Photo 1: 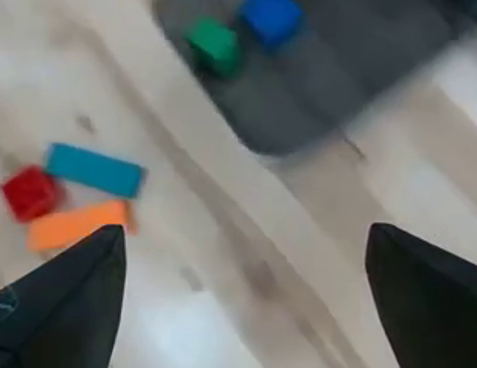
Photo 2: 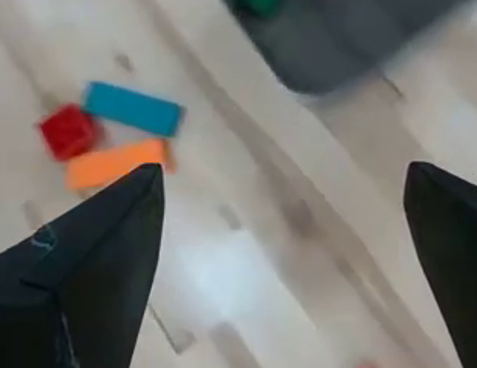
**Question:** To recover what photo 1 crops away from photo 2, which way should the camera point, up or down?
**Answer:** Down.

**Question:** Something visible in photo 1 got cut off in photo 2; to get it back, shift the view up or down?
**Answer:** Up.

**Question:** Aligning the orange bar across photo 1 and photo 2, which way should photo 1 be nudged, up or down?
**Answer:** Up.

